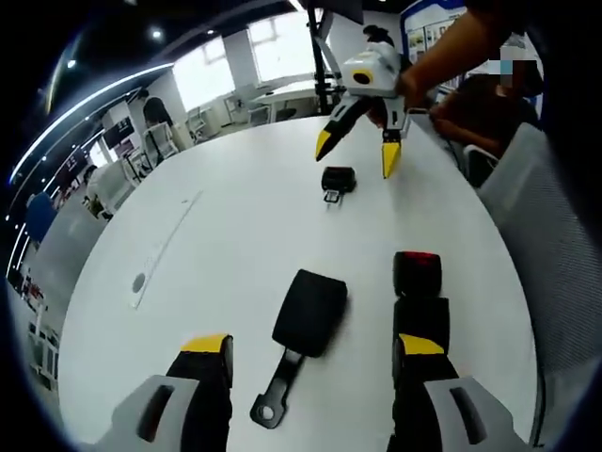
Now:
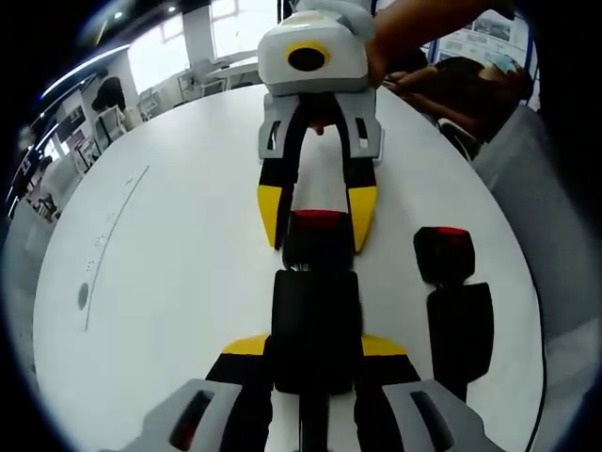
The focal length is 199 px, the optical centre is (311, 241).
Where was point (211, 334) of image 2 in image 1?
[239, 309]
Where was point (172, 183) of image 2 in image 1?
[225, 204]
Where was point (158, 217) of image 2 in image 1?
[213, 229]
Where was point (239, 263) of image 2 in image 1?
[267, 266]
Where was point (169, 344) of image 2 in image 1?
[209, 313]
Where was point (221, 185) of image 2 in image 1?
[262, 211]
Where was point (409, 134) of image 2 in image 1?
[423, 168]
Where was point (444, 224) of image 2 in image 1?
[431, 250]
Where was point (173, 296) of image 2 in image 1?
[218, 283]
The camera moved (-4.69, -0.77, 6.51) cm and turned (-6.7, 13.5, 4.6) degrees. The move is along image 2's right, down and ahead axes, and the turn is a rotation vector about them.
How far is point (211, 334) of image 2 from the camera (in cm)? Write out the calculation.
Same point in image 1: (239, 309)
Lens distortion: too large to triangulate
Estimated depth: about 12.2 cm
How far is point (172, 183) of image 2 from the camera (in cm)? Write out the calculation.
Same point in image 1: (225, 204)
Lens distortion: too large to triangulate
Estimated depth: about 21.5 cm
